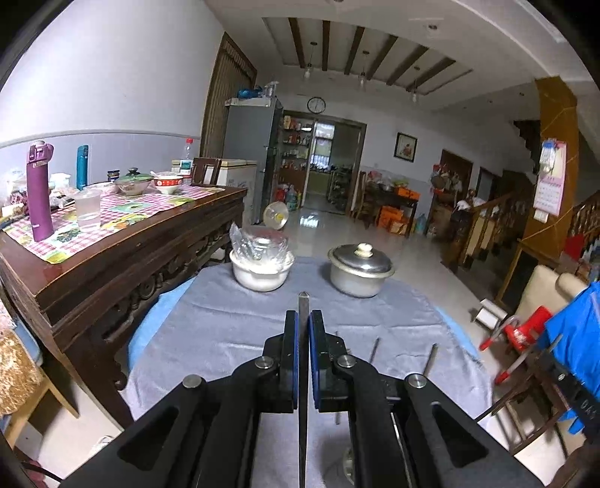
The distance from the camera to point [210, 126] is 7.4 ft.
The distance between the lens and point [139, 212] is 1.6 ft.
The camera's distance to point [492, 240] comes out to 8.4 ft.
Going straight from point [158, 328] to point [366, 289] covers 1.9 ft.
